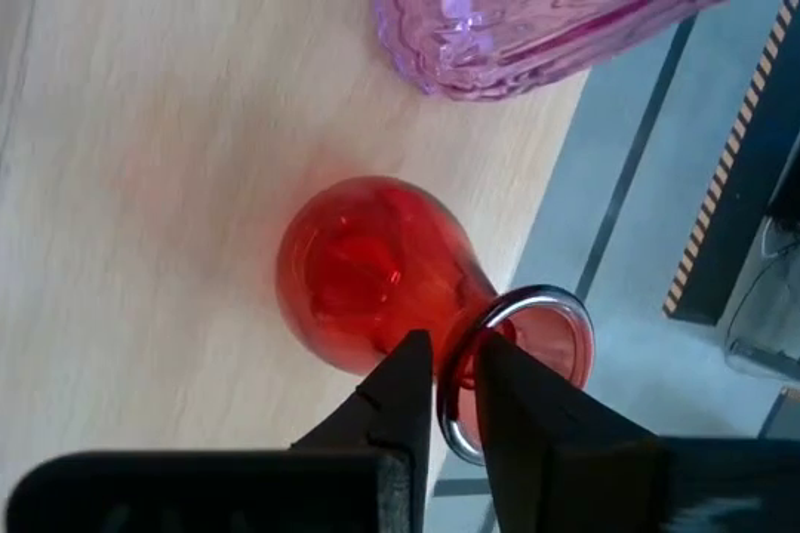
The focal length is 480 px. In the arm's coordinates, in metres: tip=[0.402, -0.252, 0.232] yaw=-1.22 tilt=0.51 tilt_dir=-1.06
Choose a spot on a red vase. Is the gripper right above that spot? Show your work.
Red vase: pixel (380, 276)
Where the gripper would land: (400, 310)
Offset right in the image ≈ 0.000 m
Offset up in the image ≈ 0.008 m
Image right, in the arm's axes = (cos(yaw), sin(yaw)) = (cos(-1.22), sin(-1.22)) = (0.344, -0.939)
Image up, in the arm's axes = (-sin(yaw), cos(yaw)) = (0.939, 0.344)
Move = offset right * image right + offset up * image up = 0.000 * (0.344, -0.939) + 0.008 * (0.939, 0.344) = (0.008, 0.003) m
Goal = tip + move = (0.402, -0.252) + (0.008, 0.003) = (0.410, -0.249) m
Distance to move = sqrt(0.008^2 + 0.003^2) = 0.009 m
Lined up (within 0.02 m)? 0.009 < 0.02, so yes
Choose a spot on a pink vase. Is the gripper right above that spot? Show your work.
Pink vase: pixel (476, 49)
Where the gripper would land: (400, 310)
Offset right in the image ≈ 0.036 m
Offset up in the image ≈ 0.071 m
Image right, in the arm's axes = (cos(yaw), sin(yaw)) = (cos(-1.22), sin(-1.22)) = (0.344, -0.939)
Image up, in the arm's axes = (-sin(yaw), cos(yaw)) = (0.939, 0.344)
Move = offset right * image right + offset up * image up = 0.036 * (0.344, -0.939) + 0.071 * (0.939, 0.344) = (0.079, -0.009) m
Goal = tip + move = (0.402, -0.252) + (0.079, -0.009) = (0.481, -0.261) m
Distance to move = sqrt(0.079^2 + (-0.009)^2) = 0.080 m
Lined up (within 0.02 m)? 0.080 >= 0.02, so no
